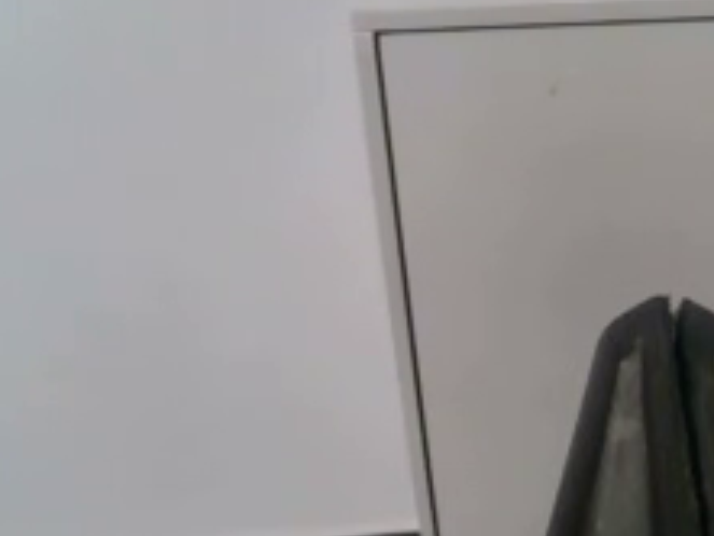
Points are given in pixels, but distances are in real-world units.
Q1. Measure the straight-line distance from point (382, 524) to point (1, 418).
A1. 37.2 cm

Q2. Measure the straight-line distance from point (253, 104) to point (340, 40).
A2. 8.5 cm

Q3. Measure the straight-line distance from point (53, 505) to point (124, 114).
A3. 44.5 cm

